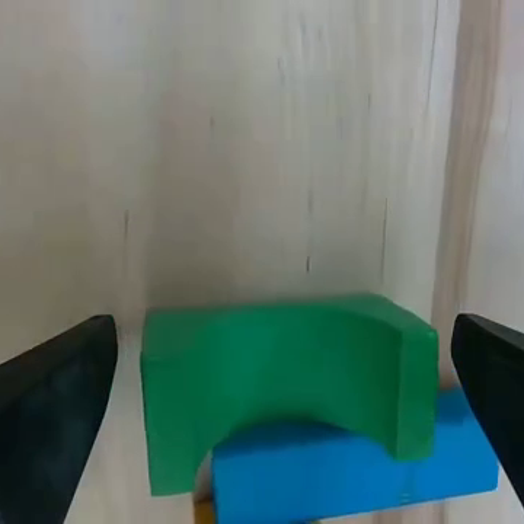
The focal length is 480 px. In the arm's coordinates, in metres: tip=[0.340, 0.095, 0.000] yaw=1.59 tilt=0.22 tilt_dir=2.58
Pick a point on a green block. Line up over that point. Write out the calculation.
Green block: at (326, 361)
Where the gripper would land: (296, 337)
Gap right in the image ≈ 0.007 m
Gap up in the image ≈ -0.005 m
Image right, in the arm's axes = (cos(yaw), sin(yaw)) = (cos(1.59), sin(1.59)) = (-0.019, 1.000)
Image up, in the arm's axes = (-sin(yaw), cos(yaw)) = (-1.000, -0.019)
Move = gap right × image right + gap up × image up = 0.007 × (-0.019, 1.000) + (-0.005) × (-1.000, -0.019) = (0.005, 0.007) m
New position = tip + move = (0.340, 0.095) + (0.005, 0.007) = (0.345, 0.102) m
Length of the move = √(0.005² + 0.007²) = 0.009 m
Lined up before the move (within 0.02 m)? 0.009 < 0.02, so yes
